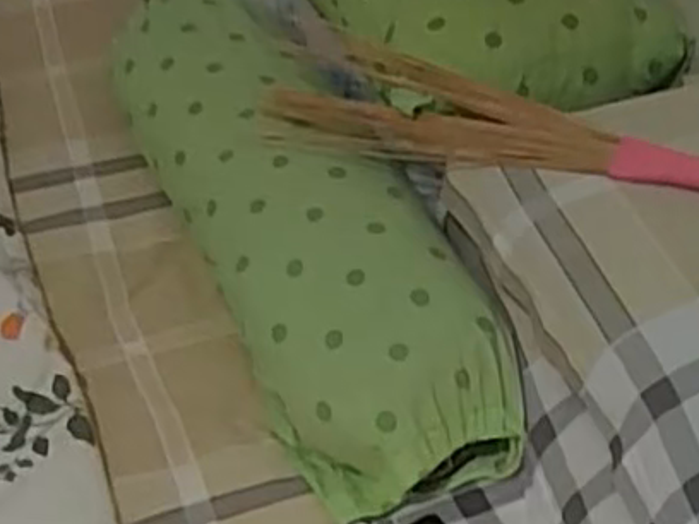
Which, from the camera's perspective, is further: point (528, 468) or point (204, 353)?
point (204, 353)

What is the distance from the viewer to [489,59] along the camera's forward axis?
1.235 meters

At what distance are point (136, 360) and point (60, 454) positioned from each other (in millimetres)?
156

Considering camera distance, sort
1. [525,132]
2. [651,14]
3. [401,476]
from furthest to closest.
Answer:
[651,14] → [525,132] → [401,476]

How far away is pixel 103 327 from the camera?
126.2cm

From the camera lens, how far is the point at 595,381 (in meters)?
0.987

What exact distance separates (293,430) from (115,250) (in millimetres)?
410

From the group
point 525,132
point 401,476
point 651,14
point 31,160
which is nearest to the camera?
point 401,476

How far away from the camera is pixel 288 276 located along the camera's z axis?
114.1 cm

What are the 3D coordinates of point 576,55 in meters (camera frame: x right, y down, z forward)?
(0.275, -0.249, 1.236)

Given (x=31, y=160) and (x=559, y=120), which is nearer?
(x=559, y=120)

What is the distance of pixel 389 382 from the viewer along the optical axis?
103.9cm

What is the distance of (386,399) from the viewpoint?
1033 millimetres

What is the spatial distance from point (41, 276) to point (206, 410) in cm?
30.5

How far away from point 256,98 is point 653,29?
497 millimetres

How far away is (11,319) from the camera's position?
122.0 cm

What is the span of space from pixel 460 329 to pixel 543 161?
0.206 m

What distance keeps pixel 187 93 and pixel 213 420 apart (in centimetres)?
45.7

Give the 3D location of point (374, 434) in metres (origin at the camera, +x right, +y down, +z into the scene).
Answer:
(0.027, 0.169, 1.028)

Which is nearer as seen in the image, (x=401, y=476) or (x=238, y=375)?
(x=401, y=476)

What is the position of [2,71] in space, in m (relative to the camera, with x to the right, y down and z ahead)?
(-0.511, -0.286, 1.656)

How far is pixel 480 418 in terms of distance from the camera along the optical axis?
1.030 metres

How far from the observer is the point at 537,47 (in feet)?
4.088
